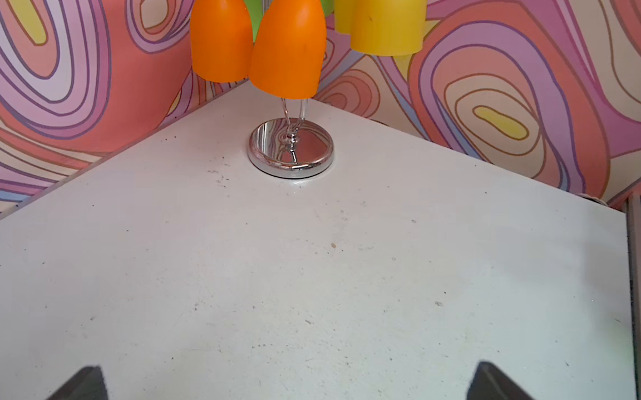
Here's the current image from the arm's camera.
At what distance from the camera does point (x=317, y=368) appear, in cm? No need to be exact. The depth is 38 cm.
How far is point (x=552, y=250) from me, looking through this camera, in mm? Maybe 530 mm.
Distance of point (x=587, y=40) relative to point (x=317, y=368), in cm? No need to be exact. About 56 cm.
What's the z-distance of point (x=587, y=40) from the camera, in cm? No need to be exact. It's roughly 56 cm from the lens.
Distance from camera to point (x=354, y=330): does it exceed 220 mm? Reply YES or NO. YES.
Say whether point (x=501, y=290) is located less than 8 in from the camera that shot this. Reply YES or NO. NO.
